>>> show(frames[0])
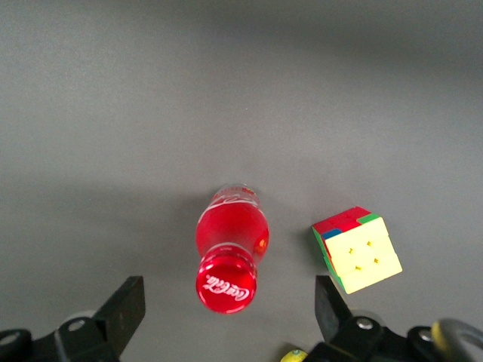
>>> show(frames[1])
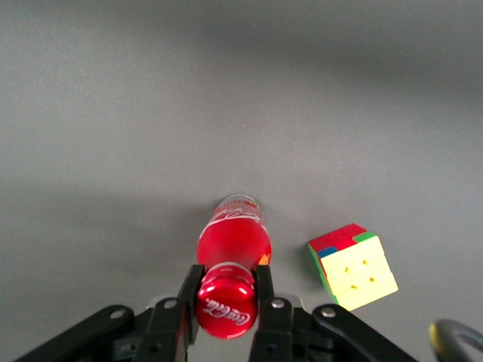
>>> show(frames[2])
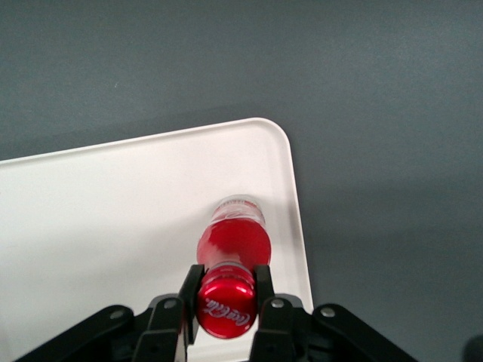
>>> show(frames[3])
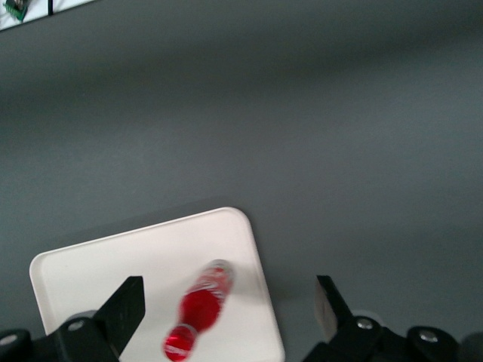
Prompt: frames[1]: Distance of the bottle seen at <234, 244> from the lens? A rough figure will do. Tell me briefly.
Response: The camera is 16 centimetres from the bottle seen at <234, 244>.

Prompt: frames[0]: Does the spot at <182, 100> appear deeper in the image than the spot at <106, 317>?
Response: Yes.

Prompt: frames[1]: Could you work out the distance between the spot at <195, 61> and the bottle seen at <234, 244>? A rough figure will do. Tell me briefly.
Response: My estimate is 19 centimetres.

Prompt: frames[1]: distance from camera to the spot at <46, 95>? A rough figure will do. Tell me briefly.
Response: The spot at <46, 95> sits about 27 centimetres away.

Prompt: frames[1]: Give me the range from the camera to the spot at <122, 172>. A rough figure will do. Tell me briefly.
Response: Close to 27 centimetres.

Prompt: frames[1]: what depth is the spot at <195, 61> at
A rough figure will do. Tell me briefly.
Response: Roughly 27 centimetres from the viewpoint.

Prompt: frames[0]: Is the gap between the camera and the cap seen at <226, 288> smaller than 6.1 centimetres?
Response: No.

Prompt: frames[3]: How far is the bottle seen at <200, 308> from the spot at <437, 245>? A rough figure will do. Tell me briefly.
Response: Around 32 centimetres, point to point.

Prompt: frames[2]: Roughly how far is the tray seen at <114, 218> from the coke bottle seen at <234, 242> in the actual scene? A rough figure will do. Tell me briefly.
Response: I get 17 centimetres.

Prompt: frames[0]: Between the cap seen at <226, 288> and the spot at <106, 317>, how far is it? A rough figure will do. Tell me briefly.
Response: About 5 centimetres.

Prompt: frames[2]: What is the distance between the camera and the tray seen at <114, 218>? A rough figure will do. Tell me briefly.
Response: I'd estimate 28 centimetres.

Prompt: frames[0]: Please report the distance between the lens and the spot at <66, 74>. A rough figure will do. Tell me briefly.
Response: Approximately 27 centimetres.

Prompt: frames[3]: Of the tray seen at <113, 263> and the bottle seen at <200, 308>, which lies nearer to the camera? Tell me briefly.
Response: Should be the bottle.

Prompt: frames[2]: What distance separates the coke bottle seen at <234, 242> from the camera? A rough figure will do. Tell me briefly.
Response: About 16 centimetres.

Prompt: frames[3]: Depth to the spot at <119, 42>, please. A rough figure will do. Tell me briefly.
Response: Maybe 41 centimetres.

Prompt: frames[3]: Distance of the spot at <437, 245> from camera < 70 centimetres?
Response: Yes.

